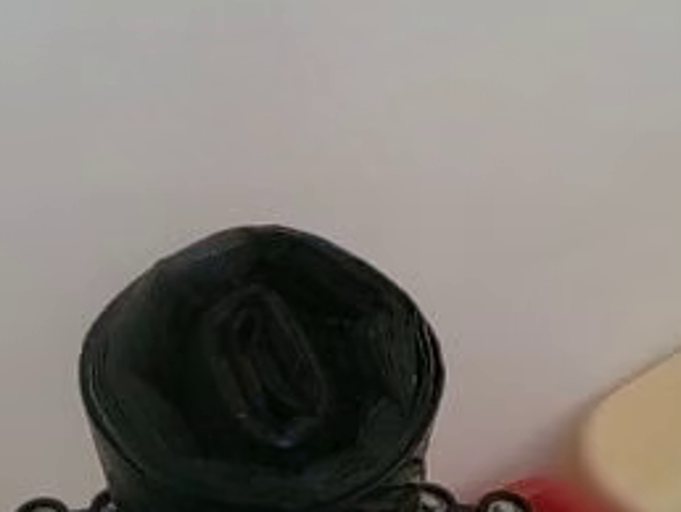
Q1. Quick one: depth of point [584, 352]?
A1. Roughly 19.1 in.

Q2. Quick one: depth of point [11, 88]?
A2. Roughly 11.9 in.

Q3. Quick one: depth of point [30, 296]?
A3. Roughly 13.0 in.

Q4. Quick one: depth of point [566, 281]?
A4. Roughly 18.1 in.

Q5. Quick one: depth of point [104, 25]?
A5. Roughly 12.2 in.

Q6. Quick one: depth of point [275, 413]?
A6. Roughly 4.7 in.

